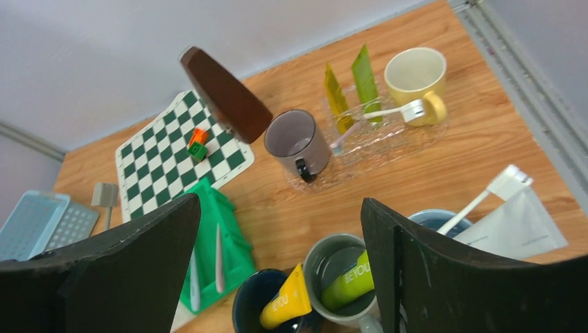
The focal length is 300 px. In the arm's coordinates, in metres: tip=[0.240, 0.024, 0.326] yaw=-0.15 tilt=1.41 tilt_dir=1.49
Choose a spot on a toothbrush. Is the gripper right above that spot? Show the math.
Toothbrush: at (511, 180)
Where the gripper would land: (378, 285)
Error right in the image ≈ 0.143 m
Error up in the image ≈ 0.053 m
Image right, in the arm's axes = (cos(yaw), sin(yaw)) = (cos(-0.15), sin(-0.15)) = (0.989, -0.149)
Image up, in the arm's axes = (-sin(yaw), cos(yaw)) = (0.149, 0.989)
Move = error right * image right + error up * image up = 0.143 * (0.989, -0.149) + 0.053 * (0.149, 0.989) = (0.149, 0.031) m
New position = tip + move = (0.240, 0.024) + (0.149, 0.031) = (0.389, 0.055) m
Distance to move = sqrt(0.149^2 + 0.031^2) = 0.152 m
Lined up (within 0.02 m)? 0.152 >= 0.02, so no
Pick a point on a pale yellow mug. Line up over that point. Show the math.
Pale yellow mug: at (415, 71)
Where the gripper would land: (378, 285)
Error right in the image ≈ 0.108 m
Error up in the image ≈ 0.286 m
Image right, in the arm's axes = (cos(yaw), sin(yaw)) = (cos(-0.15), sin(-0.15)) = (0.989, -0.149)
Image up, in the arm's axes = (-sin(yaw), cos(yaw)) = (0.149, 0.989)
Move = error right * image right + error up * image up = 0.108 * (0.989, -0.149) + 0.286 * (0.149, 0.989) = (0.149, 0.267) m
New position = tip + move = (0.240, 0.024) + (0.149, 0.267) = (0.389, 0.291) m
Distance to move = sqrt(0.149^2 + 0.267^2) = 0.306 m
Lined up before moving (within 0.02 m)? 0.306 >= 0.02, so no
